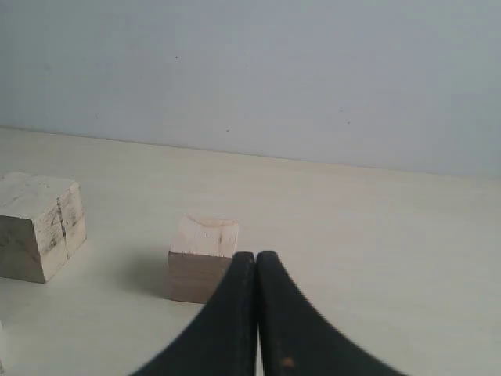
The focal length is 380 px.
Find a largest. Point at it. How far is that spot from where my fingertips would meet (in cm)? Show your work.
Where the fingertips would meet: at (254, 281), depth ≈ 12.0 cm
Largest: at (39, 225), depth ≈ 37.0 cm
Forward = object depth - fingertip depth = 37.0 - 12.0 = 25.0 cm
Right of the fingertips ≈ -20.1 cm
Down from the fingertips ≈ 1.7 cm
Total distance = √(forward² + right² + down²) = √(25.0² + (-20.1)² + 1.7²) = 32.1 cm
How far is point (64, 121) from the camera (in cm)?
73.3
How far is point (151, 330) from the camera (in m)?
0.352
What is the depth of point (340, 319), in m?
0.384
